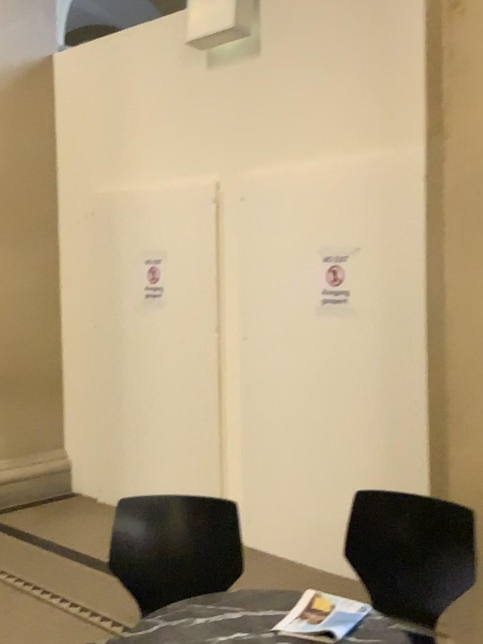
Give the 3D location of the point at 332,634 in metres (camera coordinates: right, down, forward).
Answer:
(0.21, 0.71, 2.06)

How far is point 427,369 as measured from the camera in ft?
10.2

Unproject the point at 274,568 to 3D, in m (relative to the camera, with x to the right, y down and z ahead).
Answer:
(0.17, 1.27, 4.61)

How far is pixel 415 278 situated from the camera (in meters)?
4.23

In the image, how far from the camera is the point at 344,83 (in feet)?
14.6

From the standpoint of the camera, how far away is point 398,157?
13.9 ft

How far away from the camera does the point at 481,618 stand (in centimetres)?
300

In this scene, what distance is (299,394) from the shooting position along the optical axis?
4.73 meters

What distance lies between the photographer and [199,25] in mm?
4943

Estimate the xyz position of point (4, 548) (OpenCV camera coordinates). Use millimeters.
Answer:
(-1319, 1258, 4897)

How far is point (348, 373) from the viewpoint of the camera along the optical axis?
4503 mm

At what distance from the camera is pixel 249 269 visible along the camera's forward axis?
16.2 ft
